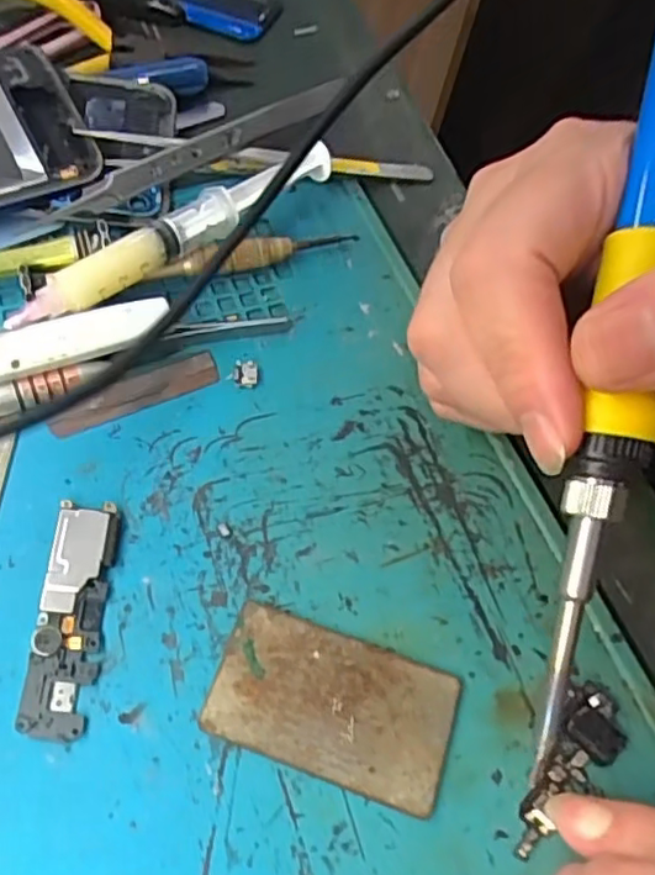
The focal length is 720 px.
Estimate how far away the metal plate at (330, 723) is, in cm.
18.6
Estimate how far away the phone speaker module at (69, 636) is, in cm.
19.5
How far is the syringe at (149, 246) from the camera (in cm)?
23.7
